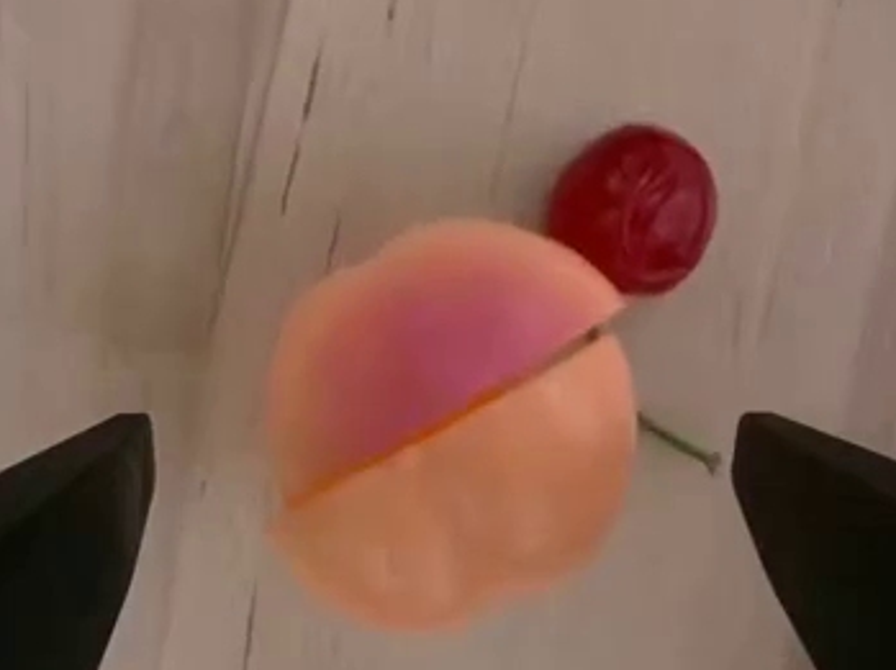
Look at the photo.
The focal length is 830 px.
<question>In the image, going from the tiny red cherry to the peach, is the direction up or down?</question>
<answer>down</answer>
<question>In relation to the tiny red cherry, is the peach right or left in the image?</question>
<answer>left</answer>
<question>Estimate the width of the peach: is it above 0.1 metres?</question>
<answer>No.</answer>
